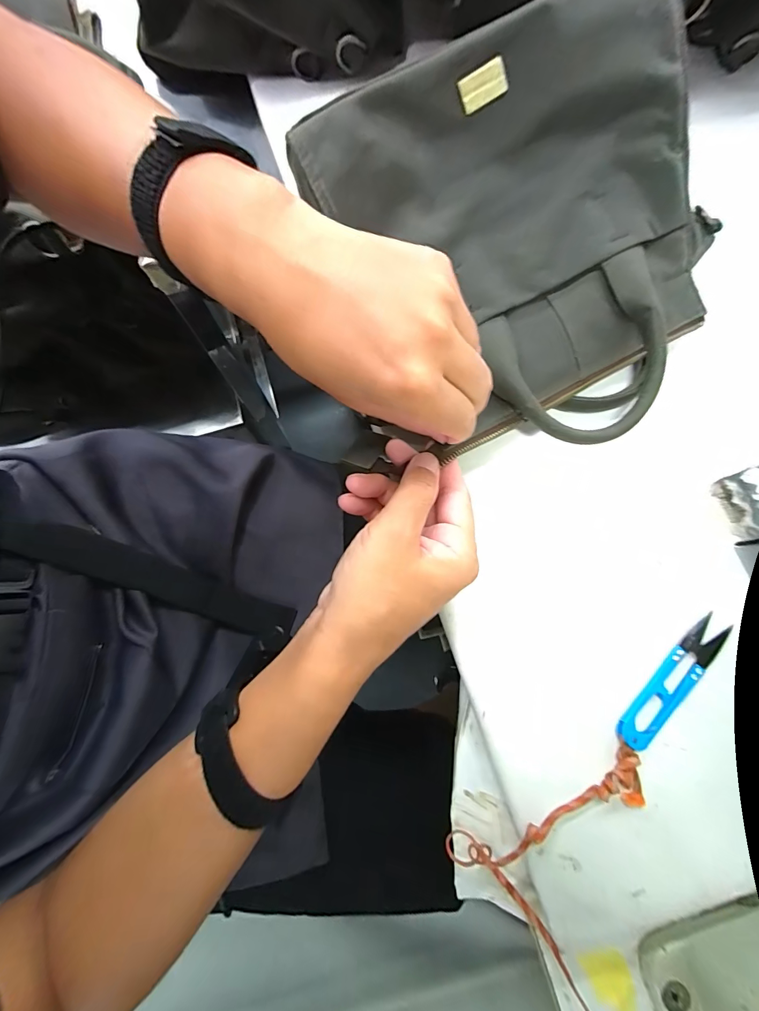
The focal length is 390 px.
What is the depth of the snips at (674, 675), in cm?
24.2
